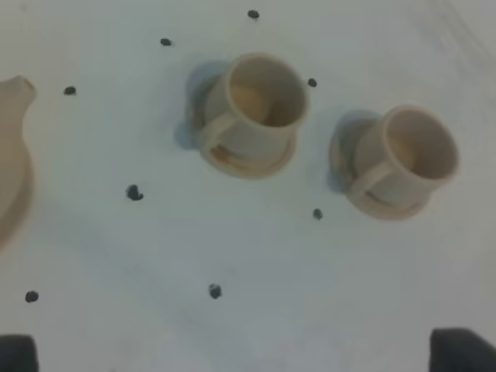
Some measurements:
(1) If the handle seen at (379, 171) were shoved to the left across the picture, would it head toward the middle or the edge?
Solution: the middle
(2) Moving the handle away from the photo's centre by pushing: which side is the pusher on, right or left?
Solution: left
